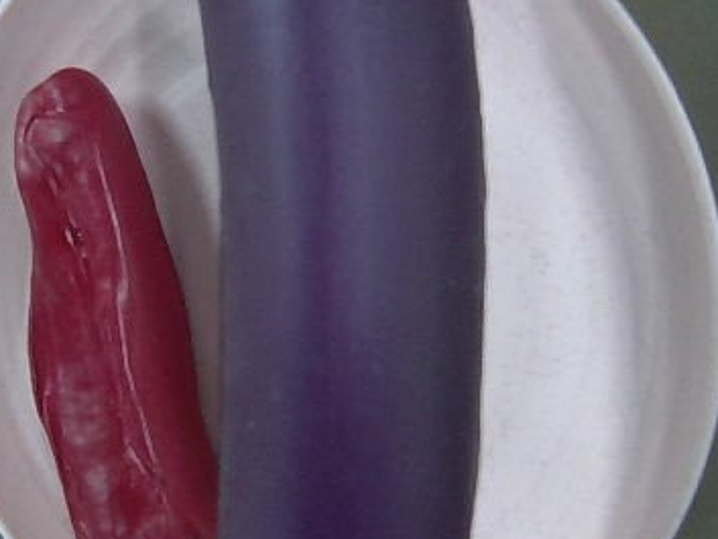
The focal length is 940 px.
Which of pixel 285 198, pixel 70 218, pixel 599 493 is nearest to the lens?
pixel 285 198

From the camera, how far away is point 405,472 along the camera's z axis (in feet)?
0.324

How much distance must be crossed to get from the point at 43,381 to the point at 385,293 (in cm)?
16.9

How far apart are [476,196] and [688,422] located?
0.104 m

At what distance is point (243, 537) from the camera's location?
3.99 inches

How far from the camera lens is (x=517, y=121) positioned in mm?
215

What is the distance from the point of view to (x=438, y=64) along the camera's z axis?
0.101 metres

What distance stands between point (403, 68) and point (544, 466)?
14.2 centimetres

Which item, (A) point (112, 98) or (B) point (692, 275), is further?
(A) point (112, 98)

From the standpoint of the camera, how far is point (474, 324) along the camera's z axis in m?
0.106

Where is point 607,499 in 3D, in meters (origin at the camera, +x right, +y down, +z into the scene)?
(0.052, 0.049, 0.208)

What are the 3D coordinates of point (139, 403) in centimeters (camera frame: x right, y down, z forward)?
(-5.6, 3.4, 23.5)

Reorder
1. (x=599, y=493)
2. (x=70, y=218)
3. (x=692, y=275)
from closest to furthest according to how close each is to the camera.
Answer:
1. (x=692, y=275)
2. (x=599, y=493)
3. (x=70, y=218)

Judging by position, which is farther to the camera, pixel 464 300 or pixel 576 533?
pixel 576 533

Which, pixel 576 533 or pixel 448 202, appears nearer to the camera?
pixel 448 202

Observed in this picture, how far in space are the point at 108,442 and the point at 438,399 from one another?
15.4cm

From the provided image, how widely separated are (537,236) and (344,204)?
0.126 m

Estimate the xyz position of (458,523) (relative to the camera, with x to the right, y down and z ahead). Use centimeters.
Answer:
(1.1, 2.8, 10.5)

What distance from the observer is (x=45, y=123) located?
0.239 metres

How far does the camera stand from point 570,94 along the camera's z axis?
0.672 feet

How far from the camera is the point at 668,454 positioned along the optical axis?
0.194 metres

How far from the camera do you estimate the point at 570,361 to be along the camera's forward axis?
216 mm
